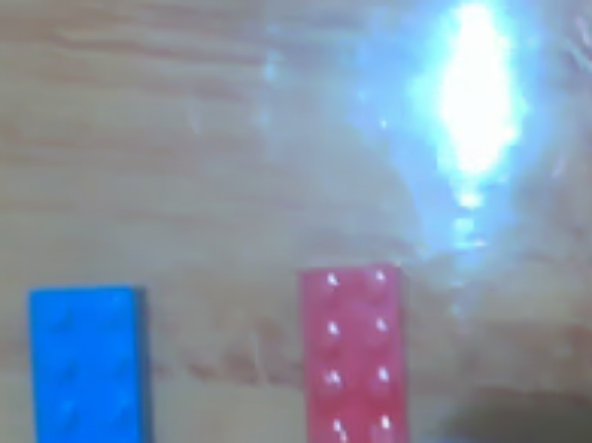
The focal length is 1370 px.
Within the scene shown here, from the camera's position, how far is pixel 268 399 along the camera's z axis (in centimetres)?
23.0

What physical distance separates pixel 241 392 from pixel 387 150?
47mm

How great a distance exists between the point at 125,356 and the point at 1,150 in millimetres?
41

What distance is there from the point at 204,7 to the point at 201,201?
3.2 centimetres

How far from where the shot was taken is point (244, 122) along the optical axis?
232 mm

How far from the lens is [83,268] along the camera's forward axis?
234mm

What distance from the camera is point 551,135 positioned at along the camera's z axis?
225mm

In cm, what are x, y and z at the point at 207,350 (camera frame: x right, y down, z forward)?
(-1.4, 2.1, 23.1)

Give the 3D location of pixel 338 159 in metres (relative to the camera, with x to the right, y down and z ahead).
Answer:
(0.007, -0.010, 0.230)

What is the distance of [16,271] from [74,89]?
31 mm

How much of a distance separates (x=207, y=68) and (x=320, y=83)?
18 millimetres

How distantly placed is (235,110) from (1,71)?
0.038 m

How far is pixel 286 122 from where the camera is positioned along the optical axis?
0.231m

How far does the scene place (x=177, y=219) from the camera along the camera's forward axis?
0.762 feet

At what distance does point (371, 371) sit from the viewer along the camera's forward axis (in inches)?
8.65

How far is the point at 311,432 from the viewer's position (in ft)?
0.724

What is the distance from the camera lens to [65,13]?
0.772 ft

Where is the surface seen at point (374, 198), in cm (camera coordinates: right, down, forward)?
(1.3, -0.4, 22.9)
